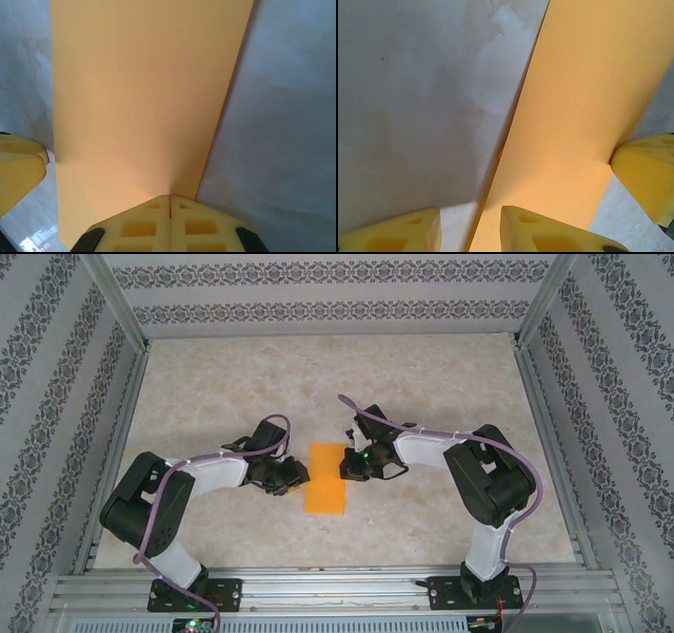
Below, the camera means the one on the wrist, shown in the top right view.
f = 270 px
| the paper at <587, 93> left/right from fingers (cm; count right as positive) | +5.0 |
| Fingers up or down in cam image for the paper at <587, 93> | up |
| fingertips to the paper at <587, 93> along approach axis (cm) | 3.8 |
